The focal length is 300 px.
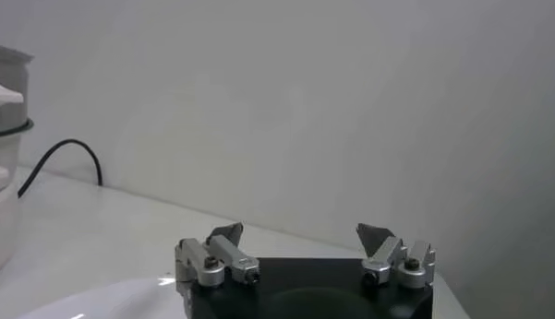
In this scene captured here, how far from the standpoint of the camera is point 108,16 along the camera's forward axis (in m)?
0.531

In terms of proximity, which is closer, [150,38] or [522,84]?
[522,84]

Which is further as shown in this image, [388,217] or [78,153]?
[78,153]

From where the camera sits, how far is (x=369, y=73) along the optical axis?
0.445 m

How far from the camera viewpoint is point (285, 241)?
0.500 m

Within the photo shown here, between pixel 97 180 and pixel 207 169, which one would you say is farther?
pixel 97 180

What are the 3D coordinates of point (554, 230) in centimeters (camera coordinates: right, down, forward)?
(40.6, 10.5, 42.7)

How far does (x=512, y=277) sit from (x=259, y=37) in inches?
21.47

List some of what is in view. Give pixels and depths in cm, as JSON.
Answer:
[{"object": "plate", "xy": [79, 305], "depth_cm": 25.7}]

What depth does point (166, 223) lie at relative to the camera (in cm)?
48.5

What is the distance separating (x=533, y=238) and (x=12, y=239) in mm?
672

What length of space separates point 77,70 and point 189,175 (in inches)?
11.30

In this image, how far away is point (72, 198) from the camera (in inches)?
20.14

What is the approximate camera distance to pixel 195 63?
1.664 feet

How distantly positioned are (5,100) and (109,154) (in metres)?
0.377

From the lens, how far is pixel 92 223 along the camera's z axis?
445 millimetres

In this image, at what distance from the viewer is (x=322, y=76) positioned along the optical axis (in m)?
0.462

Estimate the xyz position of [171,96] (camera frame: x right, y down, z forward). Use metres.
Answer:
(-0.183, -0.109, 0.527)
